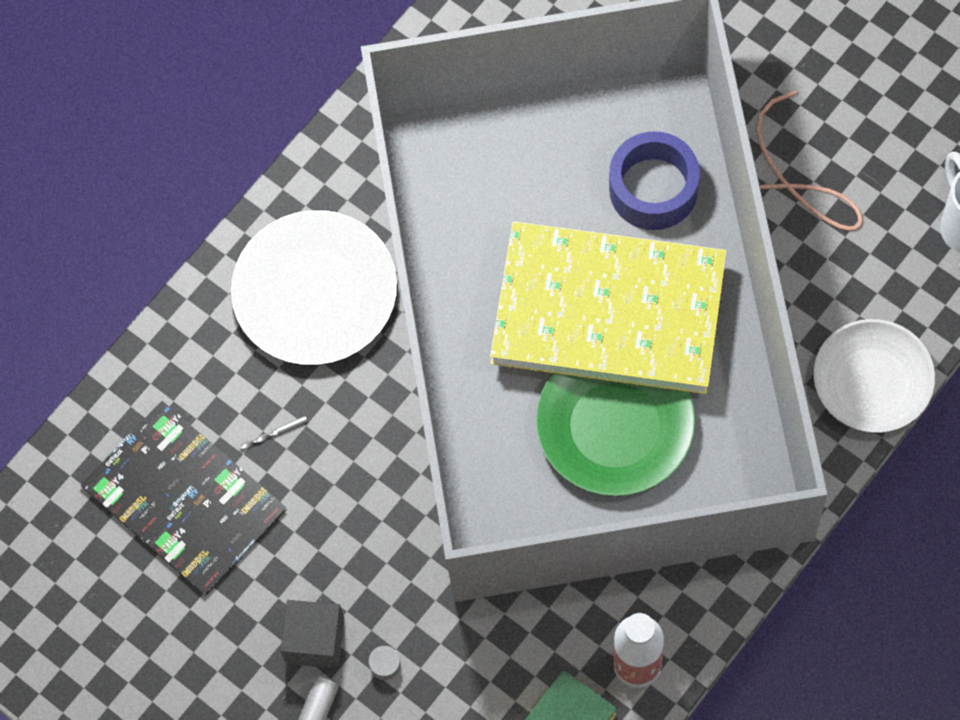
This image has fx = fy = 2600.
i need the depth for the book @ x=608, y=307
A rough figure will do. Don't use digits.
Two hundred ninety centimetres
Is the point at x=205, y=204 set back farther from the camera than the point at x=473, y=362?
Yes
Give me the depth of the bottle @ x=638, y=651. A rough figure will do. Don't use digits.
Two hundred sixty-eight centimetres
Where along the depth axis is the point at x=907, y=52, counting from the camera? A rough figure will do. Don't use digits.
Three hundred five centimetres
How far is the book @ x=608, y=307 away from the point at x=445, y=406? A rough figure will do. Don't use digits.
Twenty-one centimetres
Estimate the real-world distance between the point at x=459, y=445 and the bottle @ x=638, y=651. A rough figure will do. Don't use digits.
Thirty-five centimetres
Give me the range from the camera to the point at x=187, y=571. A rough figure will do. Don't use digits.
Two hundred eighty-five centimetres
